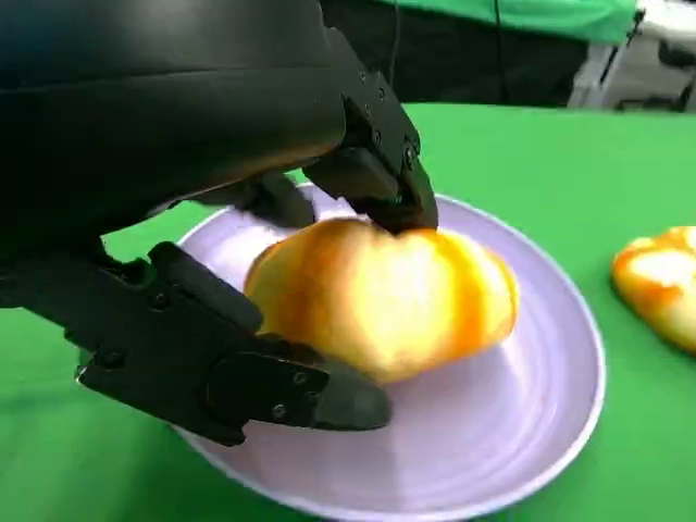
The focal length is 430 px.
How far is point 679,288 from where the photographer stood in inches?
8.36

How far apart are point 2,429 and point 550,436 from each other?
20.0 centimetres

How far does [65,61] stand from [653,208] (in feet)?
1.261

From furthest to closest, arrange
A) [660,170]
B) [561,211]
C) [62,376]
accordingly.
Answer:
[660,170] > [561,211] > [62,376]

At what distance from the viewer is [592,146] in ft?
1.390

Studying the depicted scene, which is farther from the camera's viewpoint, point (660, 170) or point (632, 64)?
point (632, 64)

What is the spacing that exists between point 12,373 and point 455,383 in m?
0.181

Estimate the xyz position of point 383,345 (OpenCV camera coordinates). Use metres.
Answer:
(0.009, 0.026, 0.134)

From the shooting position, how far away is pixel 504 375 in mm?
186

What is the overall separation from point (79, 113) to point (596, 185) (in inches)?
15.11

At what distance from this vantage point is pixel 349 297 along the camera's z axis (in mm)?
135

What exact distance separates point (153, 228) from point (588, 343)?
0.791 feet

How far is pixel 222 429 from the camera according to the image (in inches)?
3.63

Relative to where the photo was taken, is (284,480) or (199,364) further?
(284,480)

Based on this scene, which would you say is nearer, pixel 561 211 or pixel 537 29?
pixel 561 211

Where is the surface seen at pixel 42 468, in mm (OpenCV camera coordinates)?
(-105, 70, 143)

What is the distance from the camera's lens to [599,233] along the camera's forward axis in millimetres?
292

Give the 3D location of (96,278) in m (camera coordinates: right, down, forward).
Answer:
(-0.044, 0.003, 0.073)

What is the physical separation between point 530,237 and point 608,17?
0.703 meters

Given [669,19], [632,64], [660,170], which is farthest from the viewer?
[632,64]

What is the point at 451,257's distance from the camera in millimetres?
152

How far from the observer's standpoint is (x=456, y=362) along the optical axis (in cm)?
19.0

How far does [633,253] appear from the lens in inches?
9.45
